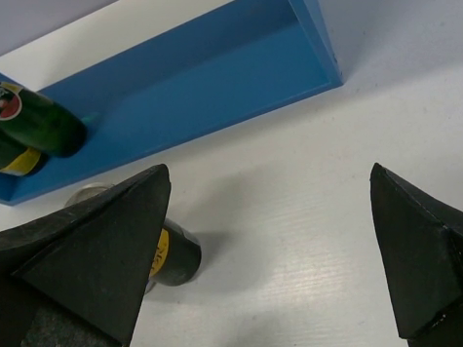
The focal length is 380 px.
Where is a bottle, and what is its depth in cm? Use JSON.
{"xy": [25, 115], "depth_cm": 46.3}
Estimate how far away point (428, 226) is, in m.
0.088
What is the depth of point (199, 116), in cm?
47.8
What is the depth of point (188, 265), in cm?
37.3
